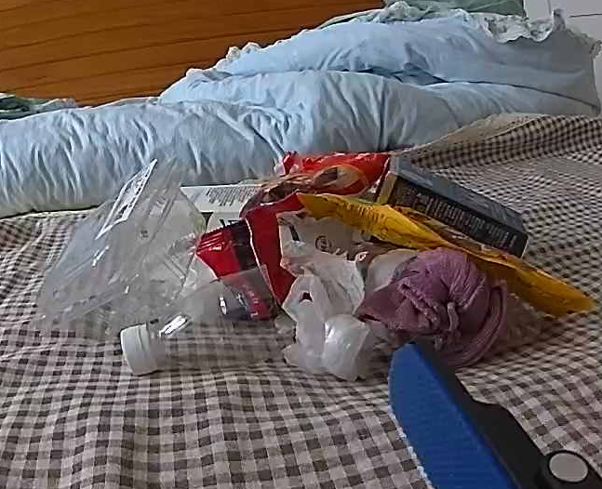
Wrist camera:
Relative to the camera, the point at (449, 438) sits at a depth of 9.6 centimeters.
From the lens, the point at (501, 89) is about 94.0 centimeters away.
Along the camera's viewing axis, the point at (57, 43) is 181.9 centimeters out.
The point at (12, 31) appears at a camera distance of 176.8 centimeters.
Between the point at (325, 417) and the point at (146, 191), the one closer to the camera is the point at (325, 417).
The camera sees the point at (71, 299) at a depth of 35.0 centimeters.
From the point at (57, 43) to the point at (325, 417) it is 193.5 centimeters.
